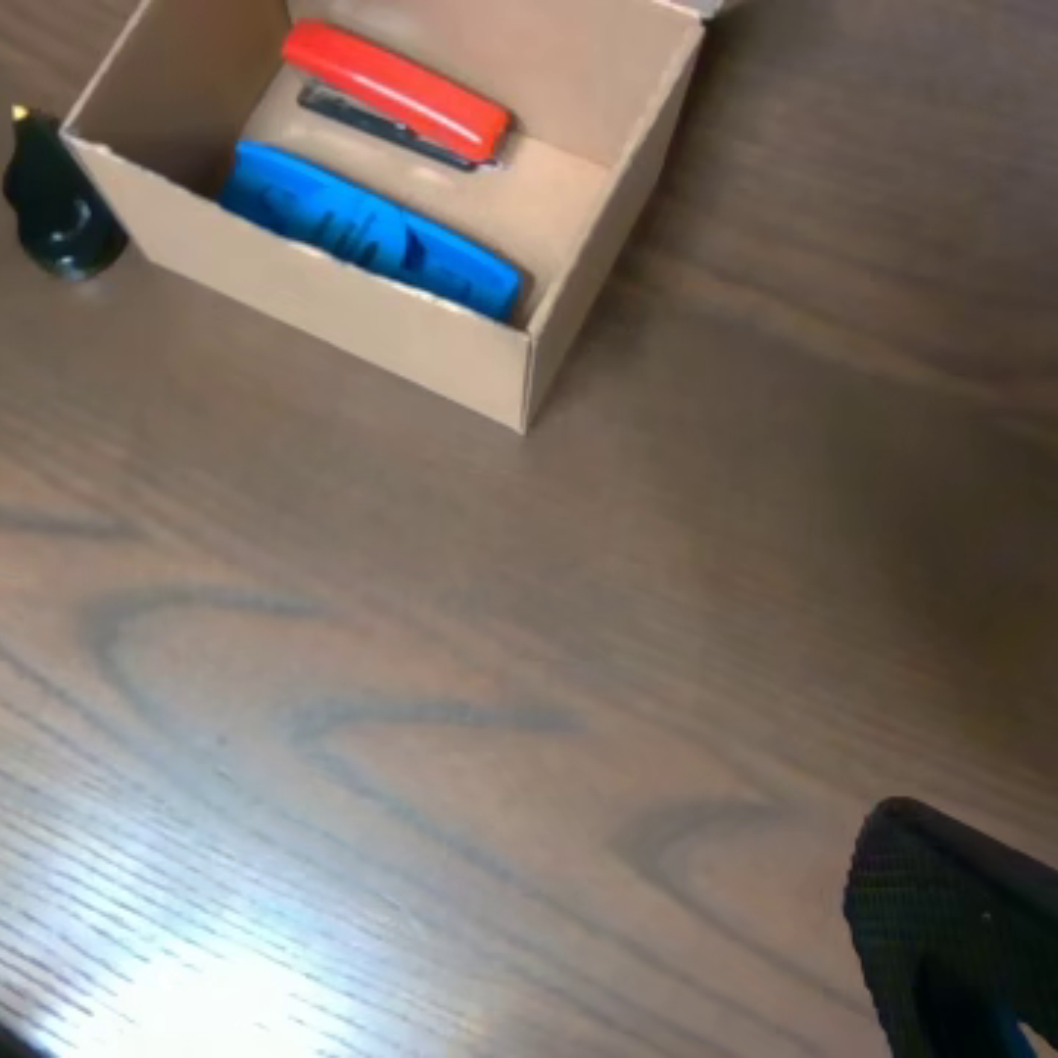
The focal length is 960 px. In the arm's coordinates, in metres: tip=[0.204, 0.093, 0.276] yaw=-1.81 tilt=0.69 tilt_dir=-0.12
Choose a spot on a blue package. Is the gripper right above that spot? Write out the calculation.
Blue package: pixel (286, 192)
Where the gripper would land: (465, 800)
Gap right in the picture ~ -0.074 m
Gap up in the picture ~ 0.253 m
Picture right, in the arm's axes = (cos(yaw), sin(yaw)) = (cos(-1.81), sin(-1.81)) = (-0.237, -0.972)
Picture up, in the arm's axes = (-sin(yaw), cos(yaw)) = (0.972, -0.237)
Move = gap right * picture right + gap up * picture up = -0.074 * (-0.237, -0.972) + 0.253 * (0.972, -0.237) = (0.263, 0.012) m
Goal = tip + move = (0.204, 0.093) + (0.263, 0.012) = (0.467, 0.105) m
Distance to move = sqrt(0.263**2 + 0.012**2) = 0.263 m
Lined up (within 0.02 m)? 0.263 >= 0.02, so no
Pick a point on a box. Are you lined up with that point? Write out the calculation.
Box: pixel (580, 60)
Where the gripper would land: (465, 800)
Gap right in the picture ~ 0.050 m
Gap up in the picture ~ 0.282 m
Picture right, in the arm's axes = (cos(yaw), sin(yaw)) = (cos(-1.81), sin(-1.81)) = (-0.237, -0.972)
Picture up, in the arm's axes = (-sin(yaw), cos(yaw)) = (0.972, -0.237)
Move = gap right * picture right + gap up * picture up = 0.050 * (-0.237, -0.972) + 0.282 * (0.972, -0.237) = (0.262, -0.115) m
Goal = tip + move = (0.204, 0.093) + (0.262, -0.115) = (0.466, -0.022) m
Distance to move = sqrt(0.262**2 + (-0.115)**2) = 0.286 m
Lined up (within 0.02 m)? 0.286 >= 0.02, so no
